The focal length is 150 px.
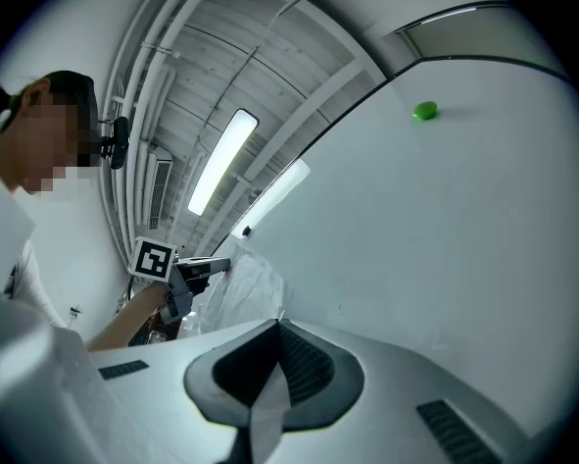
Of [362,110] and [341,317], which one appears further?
[362,110]

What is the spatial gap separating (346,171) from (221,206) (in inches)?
75.58

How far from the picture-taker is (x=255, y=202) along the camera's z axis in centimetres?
44.8

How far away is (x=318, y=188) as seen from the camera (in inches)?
7.68

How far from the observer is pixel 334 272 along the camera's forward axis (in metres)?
0.11

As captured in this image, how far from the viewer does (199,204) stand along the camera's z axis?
143.8 centimetres

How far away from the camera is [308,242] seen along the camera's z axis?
6.04 inches

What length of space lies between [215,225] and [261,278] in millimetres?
1937

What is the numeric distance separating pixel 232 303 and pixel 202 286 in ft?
0.40

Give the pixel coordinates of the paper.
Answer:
[263,421]

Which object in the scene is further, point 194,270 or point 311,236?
point 194,270

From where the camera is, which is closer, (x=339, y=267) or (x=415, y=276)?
(x=415, y=276)

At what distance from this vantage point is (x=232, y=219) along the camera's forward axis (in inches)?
76.81

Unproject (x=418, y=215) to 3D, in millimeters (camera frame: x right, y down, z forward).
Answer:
(84, -12, 79)

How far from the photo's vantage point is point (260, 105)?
3.666 ft

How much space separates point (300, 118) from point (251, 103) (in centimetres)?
49.6

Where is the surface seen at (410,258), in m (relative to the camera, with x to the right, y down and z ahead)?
(0.071, 0.015, 0.073)

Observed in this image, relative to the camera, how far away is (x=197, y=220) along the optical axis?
1971mm
